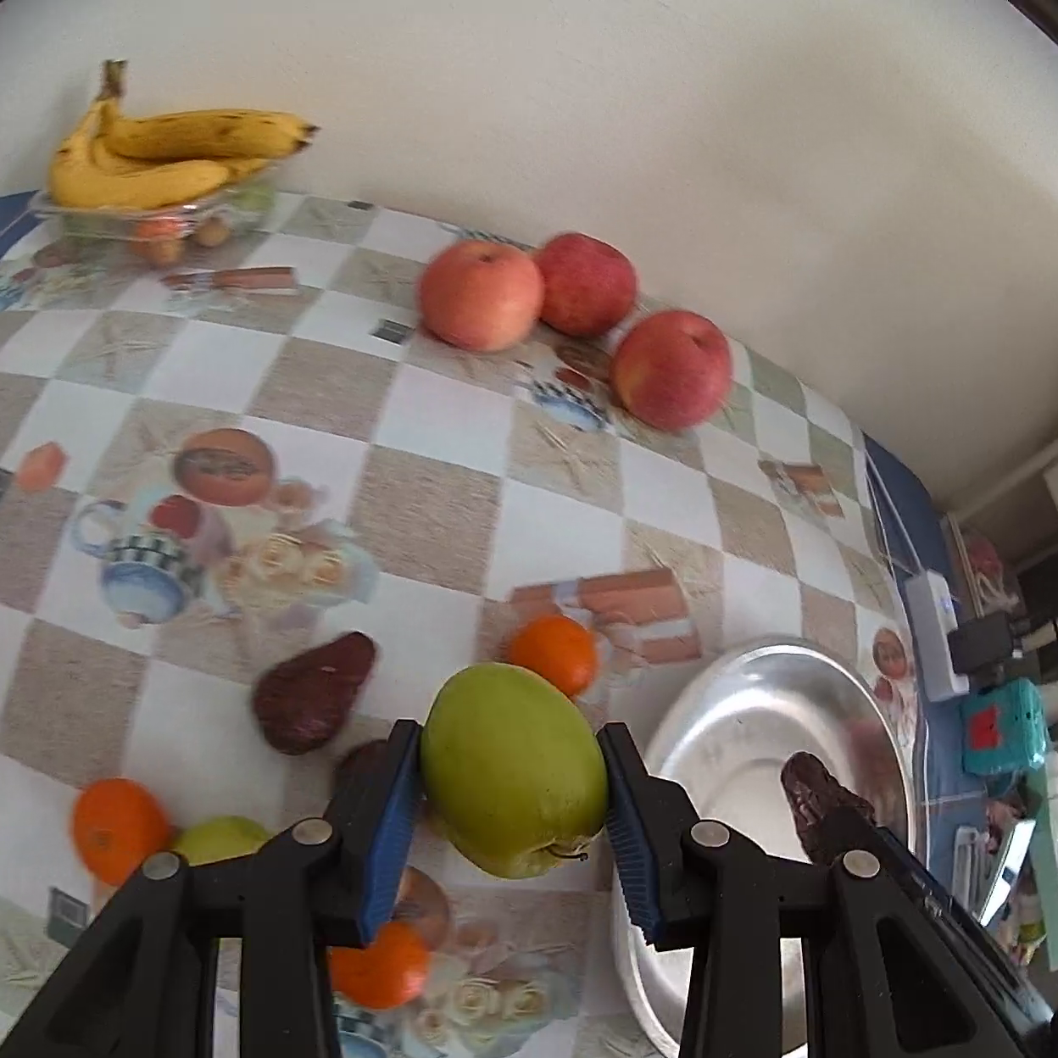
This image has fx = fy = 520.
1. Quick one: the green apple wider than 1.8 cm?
yes
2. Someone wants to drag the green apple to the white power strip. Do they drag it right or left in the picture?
right
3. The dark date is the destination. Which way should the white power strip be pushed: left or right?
left
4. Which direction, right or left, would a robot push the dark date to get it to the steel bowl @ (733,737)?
right
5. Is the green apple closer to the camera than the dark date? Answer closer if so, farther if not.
closer
